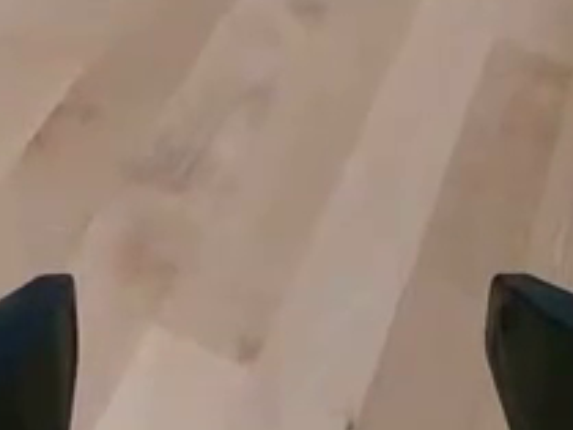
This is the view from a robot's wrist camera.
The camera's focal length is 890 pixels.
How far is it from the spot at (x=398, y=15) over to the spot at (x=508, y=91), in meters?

0.076 meters

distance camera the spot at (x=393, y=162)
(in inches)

17.9 inches

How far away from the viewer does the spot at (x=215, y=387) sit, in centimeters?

37.0 centimeters

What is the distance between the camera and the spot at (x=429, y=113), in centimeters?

47.6 centimeters

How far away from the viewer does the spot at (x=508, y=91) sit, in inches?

19.5 inches

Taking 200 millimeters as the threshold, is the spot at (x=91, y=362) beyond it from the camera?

Yes

